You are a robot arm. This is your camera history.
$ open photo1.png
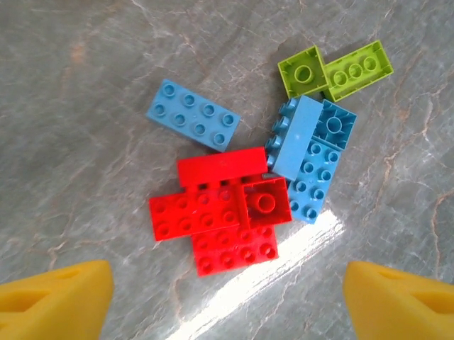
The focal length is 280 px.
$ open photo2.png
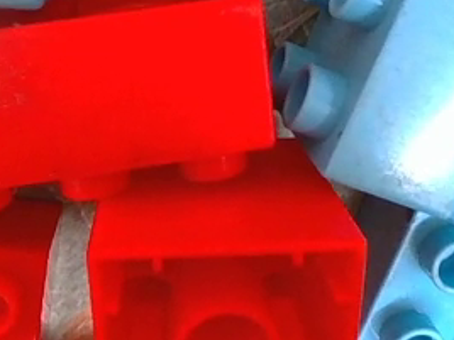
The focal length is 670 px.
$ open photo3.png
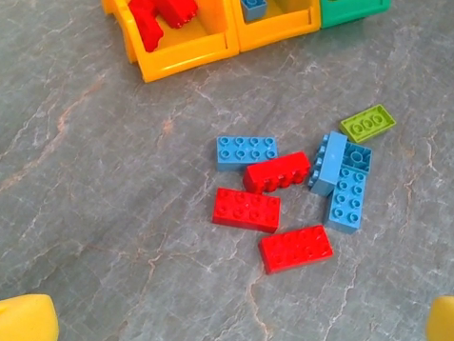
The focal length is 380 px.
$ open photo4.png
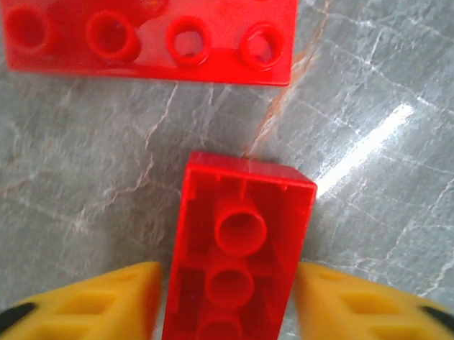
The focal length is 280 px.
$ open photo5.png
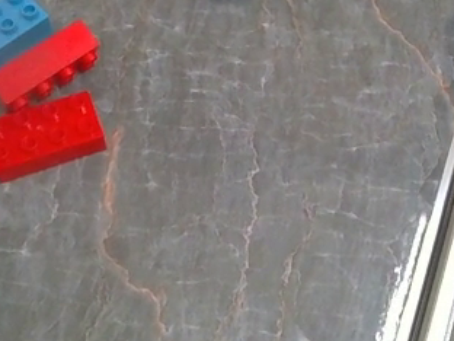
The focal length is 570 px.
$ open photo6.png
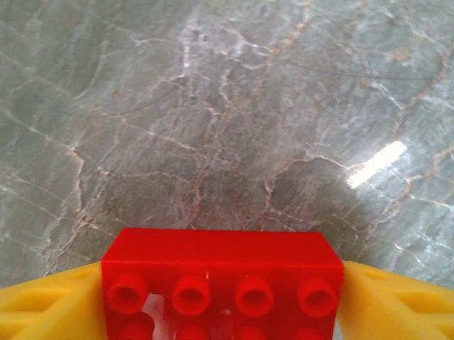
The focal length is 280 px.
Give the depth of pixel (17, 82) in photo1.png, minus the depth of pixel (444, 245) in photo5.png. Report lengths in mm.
-131
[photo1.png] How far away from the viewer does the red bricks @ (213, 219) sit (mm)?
205
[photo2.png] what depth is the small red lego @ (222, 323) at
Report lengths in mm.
85
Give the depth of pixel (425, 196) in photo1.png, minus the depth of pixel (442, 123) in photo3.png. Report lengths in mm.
-209
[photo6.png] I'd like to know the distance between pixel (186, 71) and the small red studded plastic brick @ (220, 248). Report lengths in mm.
50
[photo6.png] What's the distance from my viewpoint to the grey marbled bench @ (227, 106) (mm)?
80
